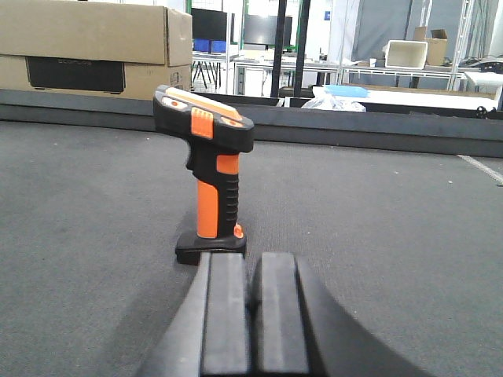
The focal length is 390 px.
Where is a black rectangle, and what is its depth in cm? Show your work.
Position in the image: (48, 72)
Edge pixels: (27, 71), (123, 77)
Size in pixels = sqrt((123 - 27)**2 + (77 - 71)**2) = 96 px
Actual size ~ 23.8 cm
Depth = focal length * actual size / size in pixels = 390 * 23.8 / 96 = 96.7 cm
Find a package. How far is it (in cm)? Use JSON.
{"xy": [75, 47], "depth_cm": 94.3}
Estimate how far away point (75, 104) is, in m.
0.966
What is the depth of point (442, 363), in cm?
31.0
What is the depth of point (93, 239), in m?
0.463
